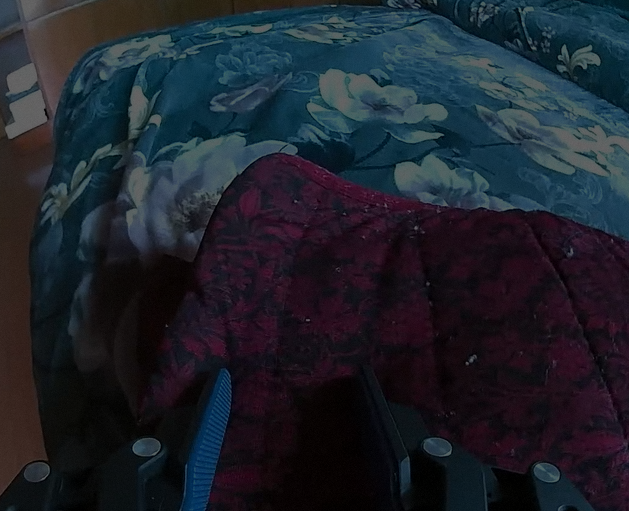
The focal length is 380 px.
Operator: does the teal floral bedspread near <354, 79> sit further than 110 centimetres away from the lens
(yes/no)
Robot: no
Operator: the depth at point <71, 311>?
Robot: 20.9 centimetres
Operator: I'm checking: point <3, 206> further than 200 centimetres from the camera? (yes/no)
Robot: no
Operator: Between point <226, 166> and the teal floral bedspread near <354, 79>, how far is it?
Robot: 26.1 centimetres
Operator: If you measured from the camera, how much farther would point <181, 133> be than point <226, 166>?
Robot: 4.8 centimetres
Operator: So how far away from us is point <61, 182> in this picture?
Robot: 31.8 centimetres
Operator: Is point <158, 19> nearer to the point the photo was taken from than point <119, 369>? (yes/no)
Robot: no
